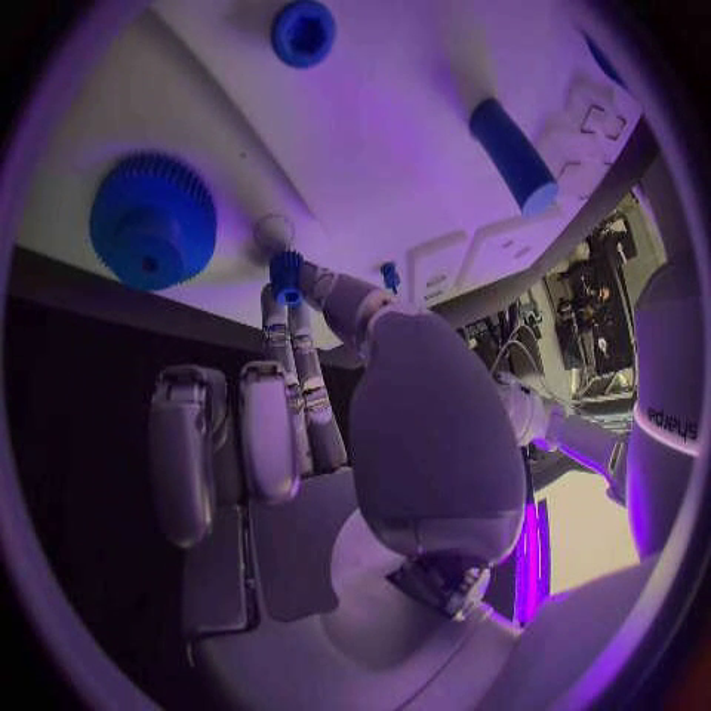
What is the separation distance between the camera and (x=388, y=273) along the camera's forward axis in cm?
16.0

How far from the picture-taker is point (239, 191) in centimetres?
6.8

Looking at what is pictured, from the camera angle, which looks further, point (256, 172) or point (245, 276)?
point (245, 276)

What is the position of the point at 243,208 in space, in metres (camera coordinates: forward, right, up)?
(0.077, -0.051, 0.056)

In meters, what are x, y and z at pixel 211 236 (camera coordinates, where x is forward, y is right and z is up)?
(0.069, -0.061, 0.042)

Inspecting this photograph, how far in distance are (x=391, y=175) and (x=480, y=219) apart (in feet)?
0.310

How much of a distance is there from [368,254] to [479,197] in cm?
8.7

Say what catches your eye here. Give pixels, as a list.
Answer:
- toothed blue gear (153, 221)

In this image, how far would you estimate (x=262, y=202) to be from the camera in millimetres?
79

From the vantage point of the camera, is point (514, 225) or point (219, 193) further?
point (514, 225)

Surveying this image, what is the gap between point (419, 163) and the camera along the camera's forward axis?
7.6cm

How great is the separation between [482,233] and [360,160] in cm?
13.1

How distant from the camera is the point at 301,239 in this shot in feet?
0.360

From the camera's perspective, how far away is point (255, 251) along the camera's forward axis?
0.105 metres

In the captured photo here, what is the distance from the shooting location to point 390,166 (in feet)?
0.250

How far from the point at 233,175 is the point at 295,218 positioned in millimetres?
39

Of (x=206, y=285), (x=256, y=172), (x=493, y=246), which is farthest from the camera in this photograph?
(x=493, y=246)

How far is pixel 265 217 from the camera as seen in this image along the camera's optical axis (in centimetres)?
8.7
